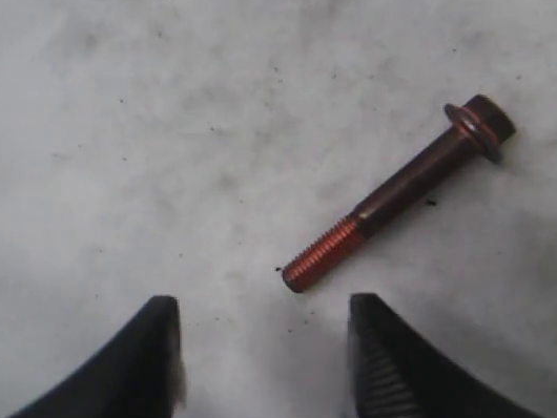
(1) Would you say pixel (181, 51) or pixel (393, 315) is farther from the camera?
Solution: Pixel (181, 51)
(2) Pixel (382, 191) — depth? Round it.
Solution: ~15 cm
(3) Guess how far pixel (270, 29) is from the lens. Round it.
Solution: ~17 cm
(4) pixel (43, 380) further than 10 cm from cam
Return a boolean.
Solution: True
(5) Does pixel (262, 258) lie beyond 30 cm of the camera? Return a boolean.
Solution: False
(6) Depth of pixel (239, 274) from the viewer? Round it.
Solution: ~16 cm
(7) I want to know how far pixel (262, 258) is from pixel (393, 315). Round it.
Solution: ~6 cm
